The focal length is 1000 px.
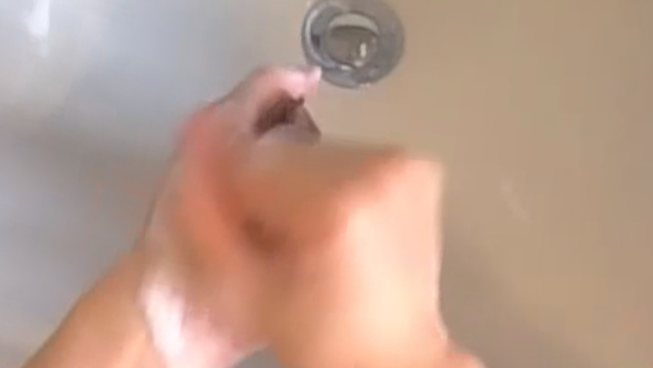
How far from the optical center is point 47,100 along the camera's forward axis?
533 millimetres

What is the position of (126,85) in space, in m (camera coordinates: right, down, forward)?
(-0.111, -0.055, 0.556)

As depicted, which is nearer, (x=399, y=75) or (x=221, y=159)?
(x=221, y=159)

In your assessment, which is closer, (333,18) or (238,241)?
(238,241)

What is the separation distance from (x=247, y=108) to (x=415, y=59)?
32.6 centimetres

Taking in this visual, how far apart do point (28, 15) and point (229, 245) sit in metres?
0.262

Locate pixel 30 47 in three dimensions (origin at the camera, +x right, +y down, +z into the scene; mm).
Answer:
(-154, -72, 523)

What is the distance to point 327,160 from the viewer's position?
0.312m

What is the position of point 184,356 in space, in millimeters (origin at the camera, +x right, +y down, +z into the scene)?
(-46, 56, 327)

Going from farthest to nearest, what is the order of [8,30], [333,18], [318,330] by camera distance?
[333,18], [8,30], [318,330]

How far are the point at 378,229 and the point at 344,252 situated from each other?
1.6cm

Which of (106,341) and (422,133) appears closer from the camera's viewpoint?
(106,341)

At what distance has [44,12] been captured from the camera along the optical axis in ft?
1.722

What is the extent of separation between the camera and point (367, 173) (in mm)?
307

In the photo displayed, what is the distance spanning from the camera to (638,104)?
57.5 centimetres

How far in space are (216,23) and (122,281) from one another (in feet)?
0.911

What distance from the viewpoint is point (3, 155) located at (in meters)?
0.521

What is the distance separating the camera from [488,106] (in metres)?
0.645

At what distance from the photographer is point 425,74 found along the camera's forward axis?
66.5 centimetres

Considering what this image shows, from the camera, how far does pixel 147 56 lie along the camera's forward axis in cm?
56.0

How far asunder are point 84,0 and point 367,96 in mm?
213

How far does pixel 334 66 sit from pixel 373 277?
1.005 feet

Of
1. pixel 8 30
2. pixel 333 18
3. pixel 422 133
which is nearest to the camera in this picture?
pixel 8 30
